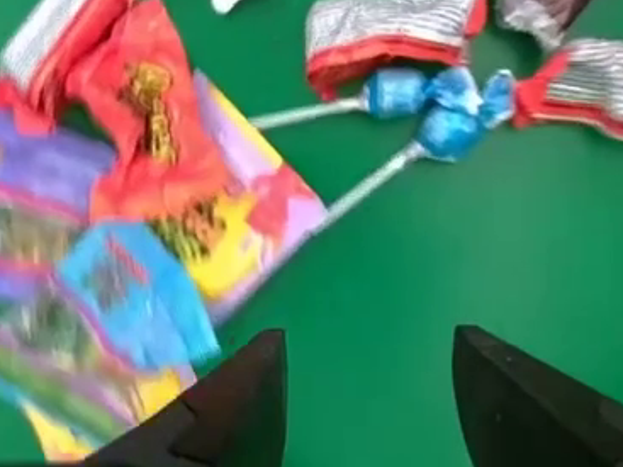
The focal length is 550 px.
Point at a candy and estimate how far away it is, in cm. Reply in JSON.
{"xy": [370, 29], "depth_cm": 19.4}
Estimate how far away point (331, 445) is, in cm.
23.9
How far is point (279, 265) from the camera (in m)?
0.231
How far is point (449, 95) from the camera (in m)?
0.205
